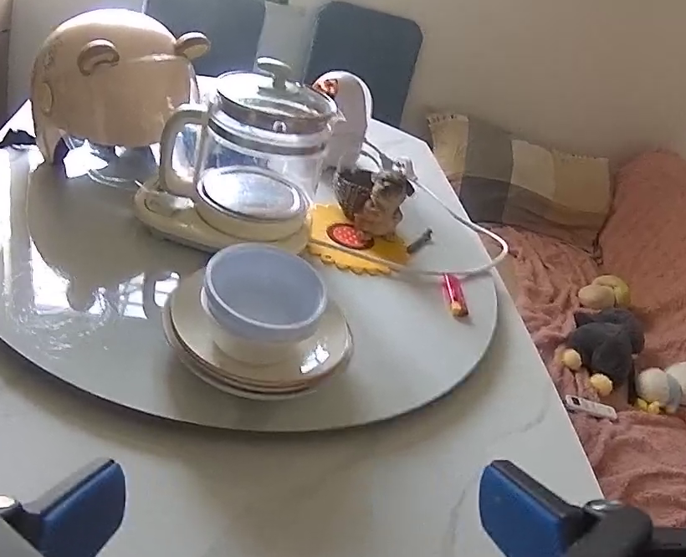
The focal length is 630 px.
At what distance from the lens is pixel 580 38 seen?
2013 mm

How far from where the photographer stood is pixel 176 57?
0.851m

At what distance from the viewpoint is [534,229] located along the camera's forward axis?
2109mm

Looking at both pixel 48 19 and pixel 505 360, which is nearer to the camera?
pixel 505 360

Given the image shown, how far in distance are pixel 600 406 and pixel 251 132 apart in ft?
3.626

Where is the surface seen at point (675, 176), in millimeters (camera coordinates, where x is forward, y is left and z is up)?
(2027, -1187, 379)

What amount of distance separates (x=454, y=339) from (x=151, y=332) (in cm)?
38.1

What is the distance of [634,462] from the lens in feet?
4.234

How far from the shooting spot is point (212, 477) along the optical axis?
554 millimetres

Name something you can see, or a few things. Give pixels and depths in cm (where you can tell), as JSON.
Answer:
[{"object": "bear-shaped appliance", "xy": [111, 77], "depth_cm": 78.6}, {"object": "red lighter", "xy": [456, 294], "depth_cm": 88.3}, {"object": "round turntable", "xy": [37, 292], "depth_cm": 66.2}, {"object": "glass kettle", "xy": [258, 166]}, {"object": "pale blue bowl", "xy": [263, 304], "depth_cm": 62.2}, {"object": "small figurine", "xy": [376, 195], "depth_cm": 91.4}]

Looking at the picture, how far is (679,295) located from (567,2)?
1.043m

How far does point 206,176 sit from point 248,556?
0.473m

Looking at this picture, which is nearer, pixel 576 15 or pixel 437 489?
pixel 437 489

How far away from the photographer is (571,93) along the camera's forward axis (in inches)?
83.65

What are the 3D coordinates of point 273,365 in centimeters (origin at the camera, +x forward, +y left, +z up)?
(61.6, 6.8, -8.4)

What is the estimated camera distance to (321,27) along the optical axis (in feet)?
6.280

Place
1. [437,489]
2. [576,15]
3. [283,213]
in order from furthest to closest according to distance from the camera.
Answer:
[576,15] > [283,213] > [437,489]

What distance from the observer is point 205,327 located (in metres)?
0.633
